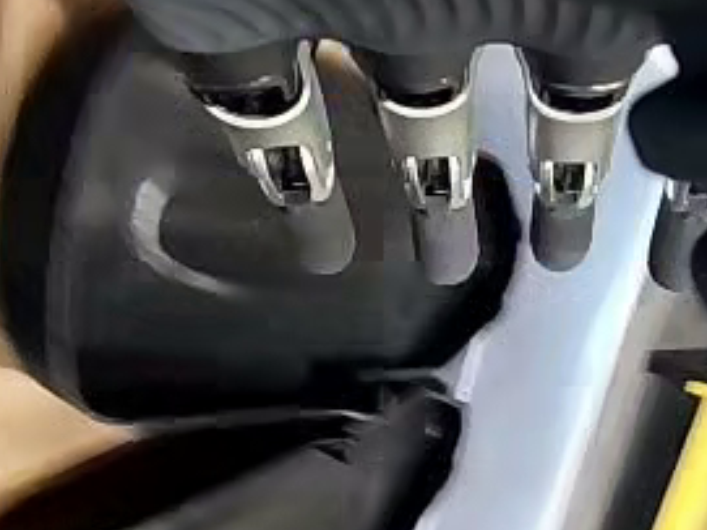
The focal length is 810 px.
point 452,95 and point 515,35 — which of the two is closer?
point 515,35

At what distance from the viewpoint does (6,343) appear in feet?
1.057

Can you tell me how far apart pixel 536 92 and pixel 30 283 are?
0.212 m

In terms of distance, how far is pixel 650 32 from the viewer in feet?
0.308

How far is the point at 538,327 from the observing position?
1.668ft

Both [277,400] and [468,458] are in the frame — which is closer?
[277,400]

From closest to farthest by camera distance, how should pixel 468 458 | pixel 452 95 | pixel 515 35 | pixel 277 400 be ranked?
pixel 515 35, pixel 452 95, pixel 277 400, pixel 468 458

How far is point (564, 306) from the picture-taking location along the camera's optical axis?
499mm

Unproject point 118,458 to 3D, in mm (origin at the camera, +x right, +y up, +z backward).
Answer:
(-103, -86, -374)

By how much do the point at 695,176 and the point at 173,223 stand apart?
301 mm

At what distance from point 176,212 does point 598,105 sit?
23.9 centimetres

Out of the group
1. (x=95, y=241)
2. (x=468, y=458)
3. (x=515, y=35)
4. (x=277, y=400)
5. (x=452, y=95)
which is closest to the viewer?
(x=515, y=35)

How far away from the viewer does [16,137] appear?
304 millimetres

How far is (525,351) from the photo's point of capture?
0.512 metres

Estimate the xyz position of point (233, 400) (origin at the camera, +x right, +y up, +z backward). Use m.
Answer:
(-0.055, -0.063, -0.386)

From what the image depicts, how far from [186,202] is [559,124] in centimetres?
23.1

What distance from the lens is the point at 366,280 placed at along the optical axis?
43.2cm

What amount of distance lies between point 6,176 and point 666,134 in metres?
0.275

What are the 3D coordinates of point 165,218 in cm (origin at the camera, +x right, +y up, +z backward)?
(-7.2, 1.6, -34.8)

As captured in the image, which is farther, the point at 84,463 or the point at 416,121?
the point at 84,463

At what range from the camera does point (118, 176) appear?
1.087ft

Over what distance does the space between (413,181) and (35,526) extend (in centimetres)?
26.3

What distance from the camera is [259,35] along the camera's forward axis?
10.2cm
